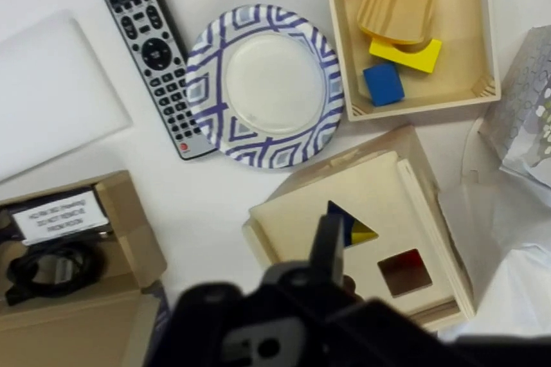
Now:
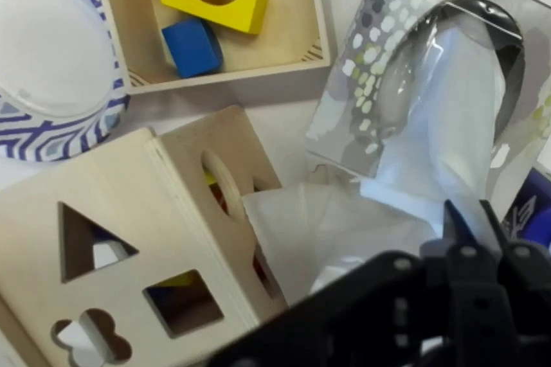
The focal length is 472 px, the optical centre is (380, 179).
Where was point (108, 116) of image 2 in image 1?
[325, 135]
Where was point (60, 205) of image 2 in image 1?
[329, 202]
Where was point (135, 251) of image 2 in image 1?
[375, 235]
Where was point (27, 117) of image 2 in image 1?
[255, 134]
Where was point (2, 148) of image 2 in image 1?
[246, 159]
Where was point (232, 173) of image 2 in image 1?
[425, 178]
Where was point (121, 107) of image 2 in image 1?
[334, 129]
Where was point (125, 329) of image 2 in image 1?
[362, 288]
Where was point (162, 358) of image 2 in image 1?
hidden
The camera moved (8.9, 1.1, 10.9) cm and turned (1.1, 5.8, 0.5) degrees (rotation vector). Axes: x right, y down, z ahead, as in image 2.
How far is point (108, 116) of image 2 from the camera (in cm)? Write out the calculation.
Same point in image 1: (325, 135)
Lens distortion: small
Corrected for the turn = (325, 135) rotated by (-1.1, -5.8, -0.5) degrees = (276, 144)
Disparity in x = 276 - 108 = 168 px
Pixels from centre = 276 - 380 = -104 px
Depth = (focal length * move right - pixels from centre * move ahead) / disparity = (472 * 8.9 - (-104) * 10.9) / 168 = (4200.8 - (-1133.6)) / 168 = 5334.4 / 168 = 31.8 cm
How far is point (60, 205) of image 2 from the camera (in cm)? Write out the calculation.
Same point in image 1: (329, 202)
Lens distortion: small
Corrected for the turn = (329, 202) rotated by (-1.1, -5.8, -0.5) degrees = (280, 212)
Disparity in x = 280 - 60 = 220 px
Pixels from centre = 280 - 380 = -100 px
Depth = (focal length * move right - pixels from centre * move ahead) / disparity = (472 * 8.9 - (-100) * 10.9) / 220 = (4200.8 - (-1090)) / 220 = 5290.8 / 220 = 24.0 cm
